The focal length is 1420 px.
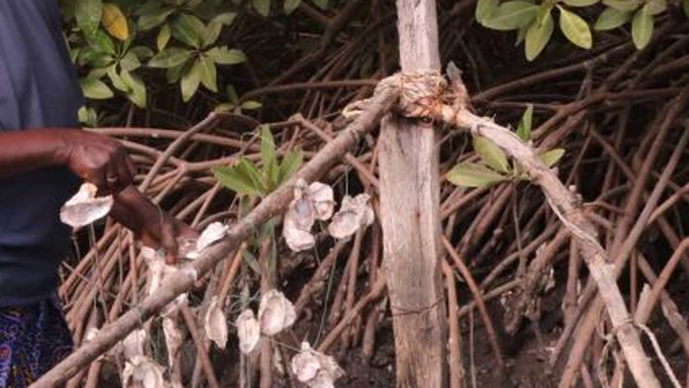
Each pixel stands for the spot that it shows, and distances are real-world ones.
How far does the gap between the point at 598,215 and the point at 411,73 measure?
125cm

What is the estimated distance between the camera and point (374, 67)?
12.7 ft

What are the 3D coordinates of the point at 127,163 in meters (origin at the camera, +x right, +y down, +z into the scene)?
(-0.28, -0.04, 1.81)

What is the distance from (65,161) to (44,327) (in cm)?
39

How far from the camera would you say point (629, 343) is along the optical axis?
6.11 ft

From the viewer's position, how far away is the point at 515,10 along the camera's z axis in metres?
2.70

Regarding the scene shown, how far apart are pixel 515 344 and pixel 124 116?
140cm

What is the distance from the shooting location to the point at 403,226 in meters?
2.21

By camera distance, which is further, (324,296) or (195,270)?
(324,296)

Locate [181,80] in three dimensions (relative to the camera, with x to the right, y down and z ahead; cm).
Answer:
(-40, -28, 347)

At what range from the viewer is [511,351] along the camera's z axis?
11.2 feet

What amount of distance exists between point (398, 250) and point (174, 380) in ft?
1.46

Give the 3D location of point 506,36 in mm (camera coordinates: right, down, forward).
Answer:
(464, -455, 4136)

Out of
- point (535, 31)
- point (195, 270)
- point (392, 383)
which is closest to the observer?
point (195, 270)

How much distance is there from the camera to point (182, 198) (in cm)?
378

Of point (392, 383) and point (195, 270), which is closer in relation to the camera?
point (195, 270)

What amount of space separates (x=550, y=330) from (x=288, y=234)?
5.49 feet

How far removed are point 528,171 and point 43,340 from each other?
744mm

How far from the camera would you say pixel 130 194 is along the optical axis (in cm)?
206

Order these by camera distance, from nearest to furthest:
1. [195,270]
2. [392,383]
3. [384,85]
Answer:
1. [195,270]
2. [384,85]
3. [392,383]

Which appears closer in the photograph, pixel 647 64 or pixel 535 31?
pixel 535 31

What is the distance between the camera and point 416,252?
2.20m

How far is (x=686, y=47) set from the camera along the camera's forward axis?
3.52m
